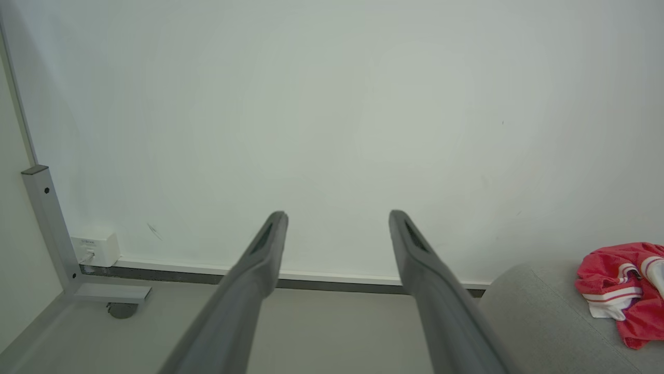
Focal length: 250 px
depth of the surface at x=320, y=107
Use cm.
58.3 cm
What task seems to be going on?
It isn't clear, but the robot may be about to pick up the red and white cloth from the grey padded surface.
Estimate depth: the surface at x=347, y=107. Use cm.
58.8 cm
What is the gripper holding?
The gripper isn't holding anything; its jaws are open and empty.
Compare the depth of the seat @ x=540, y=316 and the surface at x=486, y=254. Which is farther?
the surface at x=486, y=254
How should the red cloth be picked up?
Pinch a raised fold of the fabric between the jaws and lift it gently.
